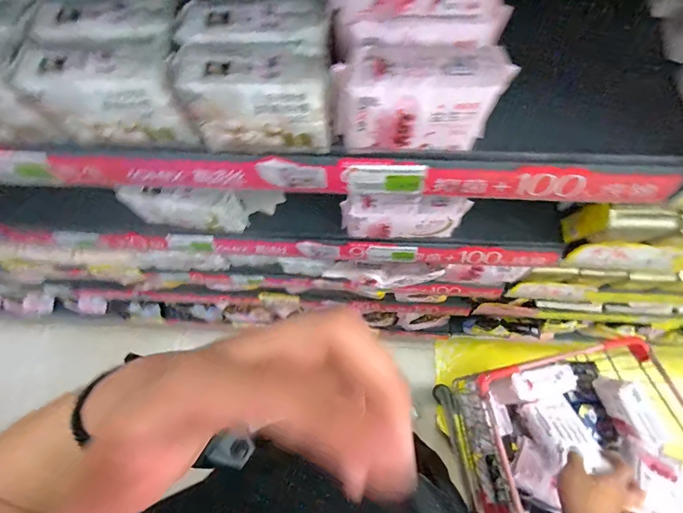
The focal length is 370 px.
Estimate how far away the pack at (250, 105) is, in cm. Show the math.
Edges: (173, 92), (330, 92)
True size: about 14.6 cm
Size in the image = 330 - 173 = 157 px
Depth = focal length * true size / size in the image = 370 * 14.6 / 157 = 34.4 cm
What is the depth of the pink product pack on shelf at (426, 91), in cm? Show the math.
Edges: (331, 69), (520, 69)
True size: about 17.4 cm
Size in the image = 520 - 331 = 189 px
Depth = focal length * true size / size in the image = 370 * 17.4 / 189 = 34.1 cm
